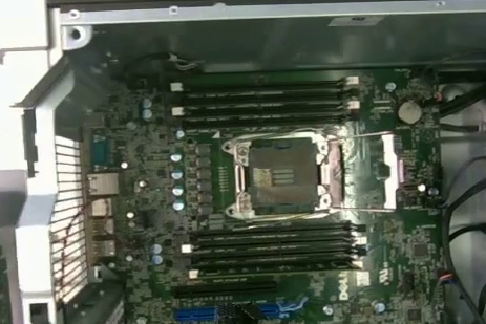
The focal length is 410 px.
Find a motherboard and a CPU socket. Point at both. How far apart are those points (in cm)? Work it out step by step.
Motherboard: at (276, 191), depth ≈ 35.9 cm
CPU socket: at (288, 172), depth ≈ 35.8 cm
Gap across the image ≈ 1.9 cm
Depth gap = 35.9 - 35.8 = 0.1 cm
Total distance = sqrt(gap across the image^2 + depth gap^2) = sqrt(1.9^2 + 0.1^2) = 1.9 cm
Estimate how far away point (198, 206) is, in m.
0.357
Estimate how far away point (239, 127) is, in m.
0.356
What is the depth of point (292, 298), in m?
0.364
